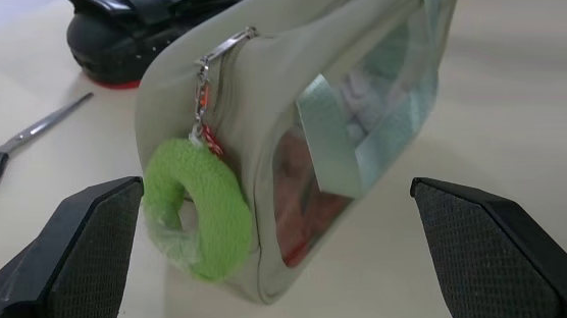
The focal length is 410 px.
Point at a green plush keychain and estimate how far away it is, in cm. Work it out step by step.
Pixel: (201, 206)
Opposite edges: (166, 140), (222, 278)
Size in pixels = sqrt((222 - 166)^2 + (278 - 140)^2) = 149 px
Physical size: about 6.8 cm
Depth = focal length * physical size / size in pixels = 410 * 6.8 / 149 = 18.7 cm
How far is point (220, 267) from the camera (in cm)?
17.4
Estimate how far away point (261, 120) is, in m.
0.172
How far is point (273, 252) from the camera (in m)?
0.220
